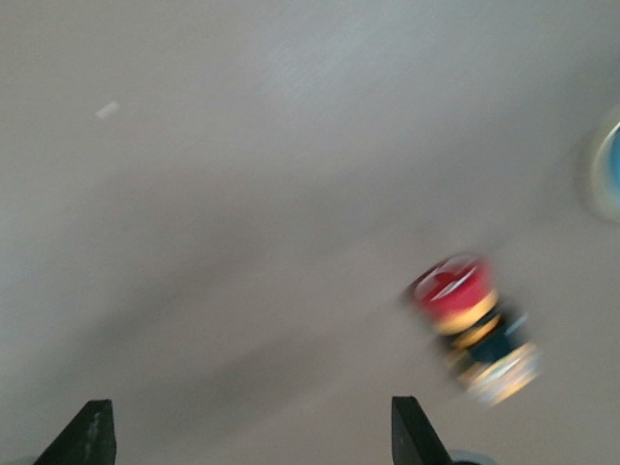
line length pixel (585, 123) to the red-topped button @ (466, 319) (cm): 13.1
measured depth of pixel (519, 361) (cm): 26.7
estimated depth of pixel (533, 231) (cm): 28.2
